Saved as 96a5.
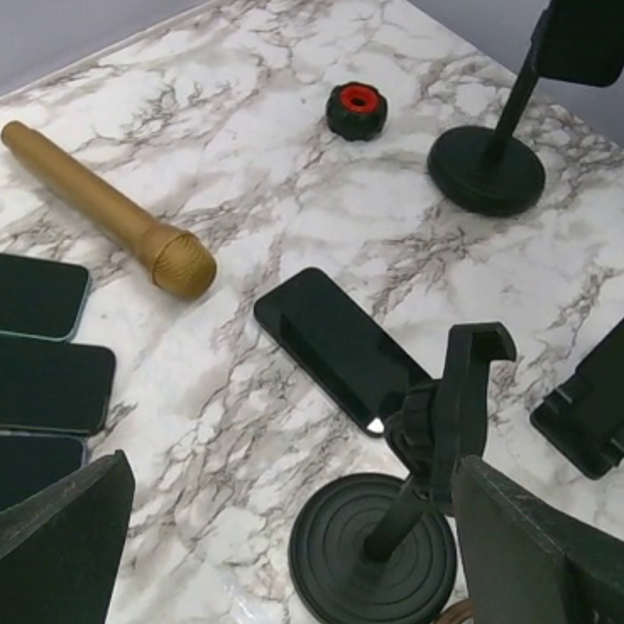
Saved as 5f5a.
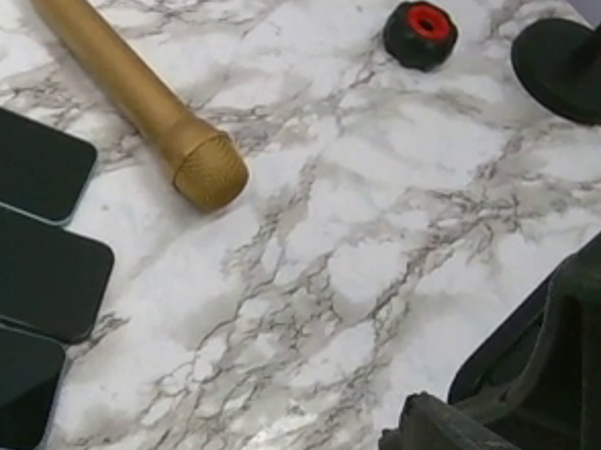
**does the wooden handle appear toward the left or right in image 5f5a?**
left

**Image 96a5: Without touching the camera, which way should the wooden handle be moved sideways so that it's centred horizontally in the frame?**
right

